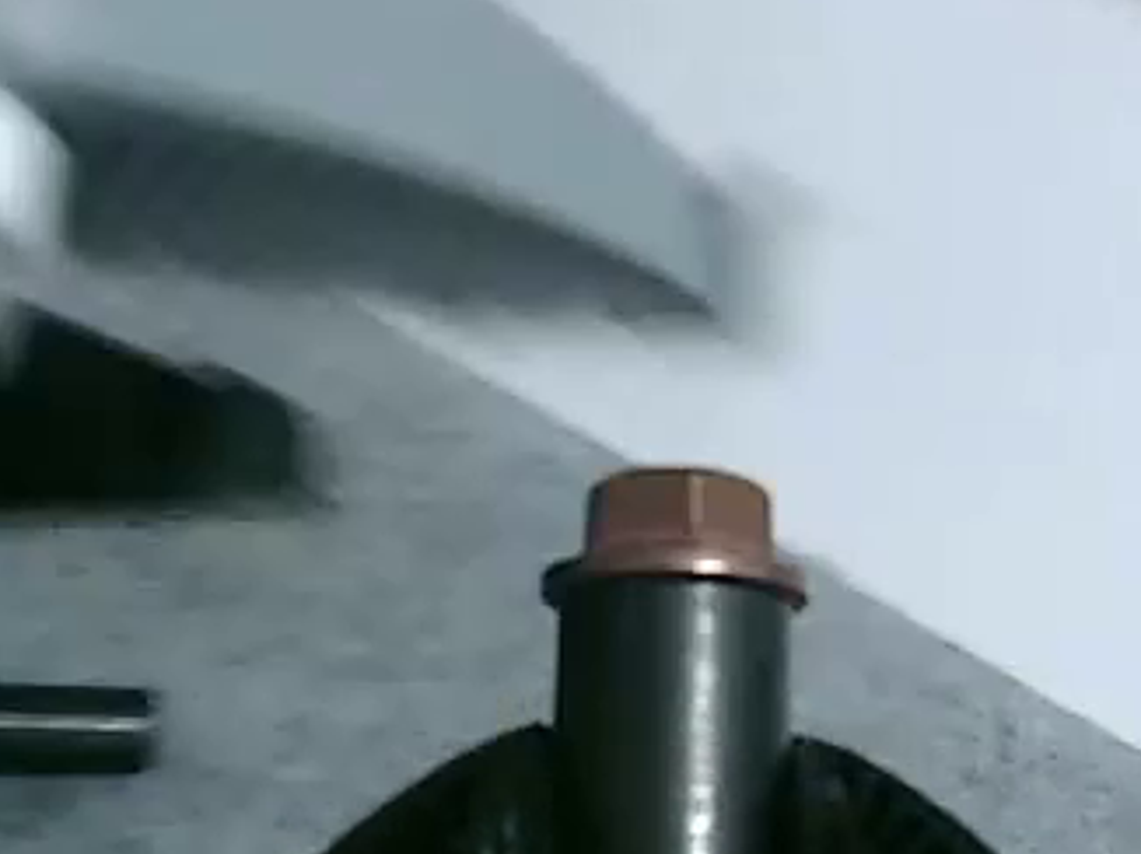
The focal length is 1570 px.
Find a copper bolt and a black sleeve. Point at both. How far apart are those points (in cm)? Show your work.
Copper bolt: at (677, 526), depth: about 12.4 cm
Black sleeve: at (670, 803), depth: about 11.6 cm
Gap in the image plane: about 2.0 cm
Depth gap = 12.4 - 11.6 = 0.8 cm
Distance = sqrt(gap in the image plane^2 + depth gap^2) = sqrt(2.0^2 + 0.8^2) = 2.2 cm
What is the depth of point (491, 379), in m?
0.56
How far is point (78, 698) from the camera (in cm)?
31.6
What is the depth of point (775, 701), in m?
0.12
